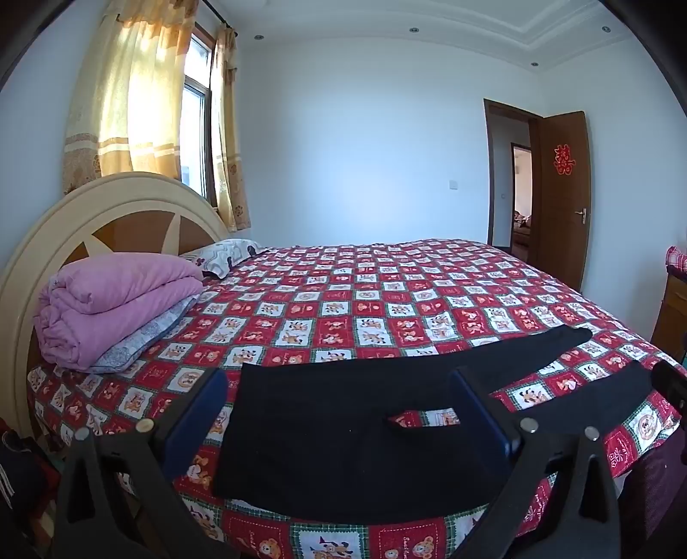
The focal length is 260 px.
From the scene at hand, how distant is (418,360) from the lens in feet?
1.674

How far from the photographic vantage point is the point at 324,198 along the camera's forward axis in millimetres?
2391

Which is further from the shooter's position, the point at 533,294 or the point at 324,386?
the point at 533,294

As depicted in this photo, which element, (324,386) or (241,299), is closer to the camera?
(324,386)

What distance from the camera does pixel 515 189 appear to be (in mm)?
3577

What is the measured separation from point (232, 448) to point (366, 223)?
93.67 inches

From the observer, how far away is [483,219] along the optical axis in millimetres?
2393

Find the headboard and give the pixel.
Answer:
[86, 224]

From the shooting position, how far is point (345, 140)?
7.182ft

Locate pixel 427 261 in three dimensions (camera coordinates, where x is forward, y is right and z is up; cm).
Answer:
(123.3, 45.5, 15.6)

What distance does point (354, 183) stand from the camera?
2340 mm

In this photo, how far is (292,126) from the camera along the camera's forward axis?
214.0cm

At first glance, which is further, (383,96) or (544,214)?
(544,214)

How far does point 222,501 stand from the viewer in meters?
0.243

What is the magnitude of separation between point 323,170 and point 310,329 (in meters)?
2.058

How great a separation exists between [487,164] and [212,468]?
304.6cm

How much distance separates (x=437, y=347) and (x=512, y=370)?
0.184 meters

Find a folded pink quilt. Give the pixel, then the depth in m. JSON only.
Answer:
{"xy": [116, 301], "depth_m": 0.465}

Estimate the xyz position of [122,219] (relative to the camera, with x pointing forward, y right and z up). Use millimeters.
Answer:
(796, -890, 306)

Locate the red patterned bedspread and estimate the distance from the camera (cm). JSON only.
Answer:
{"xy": [344, 301], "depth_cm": 79.9}
